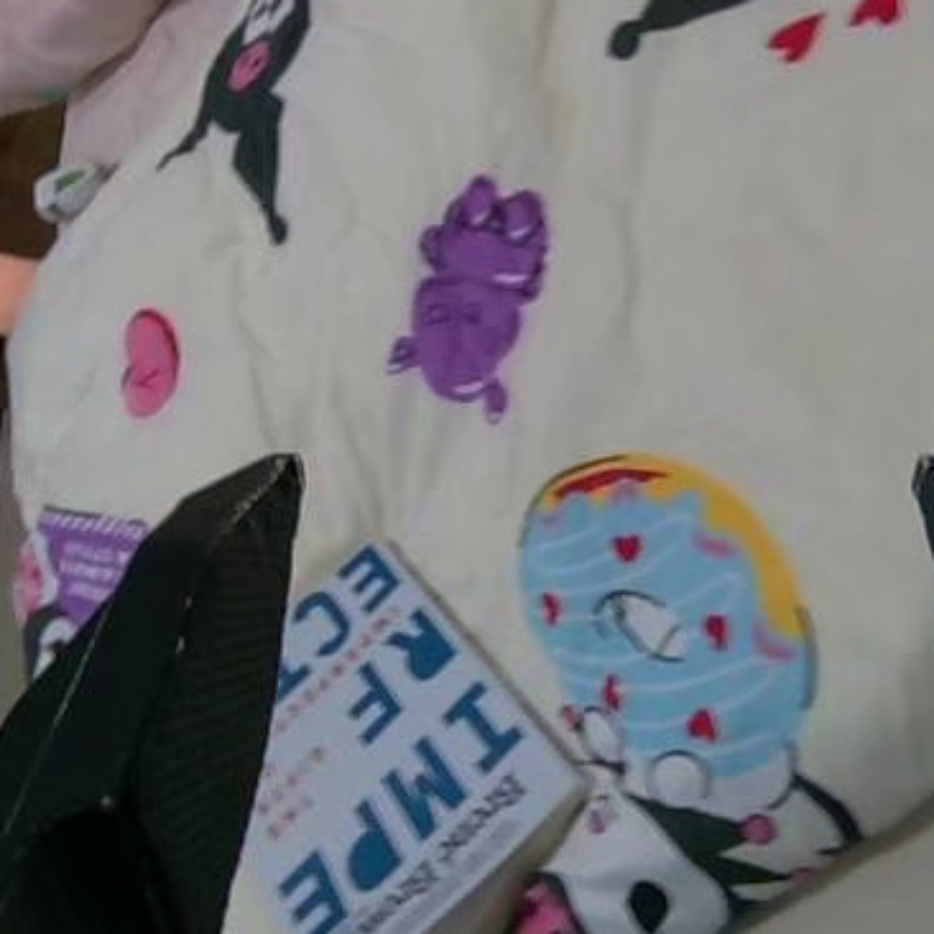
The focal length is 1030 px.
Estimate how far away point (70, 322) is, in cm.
81.0
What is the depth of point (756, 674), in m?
0.37
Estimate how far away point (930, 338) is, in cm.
34.6
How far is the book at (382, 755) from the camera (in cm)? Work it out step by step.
True size ~ 15.1 cm
Opposite edges: (250, 866), (489, 667)
Size in the image = sqrt((489 - 250)**2 + (866 - 667)**2) = 311 px
Distance from the camera = focal length * true size / size in the image = 1030 * 15.1 / 311 = 50.0 cm
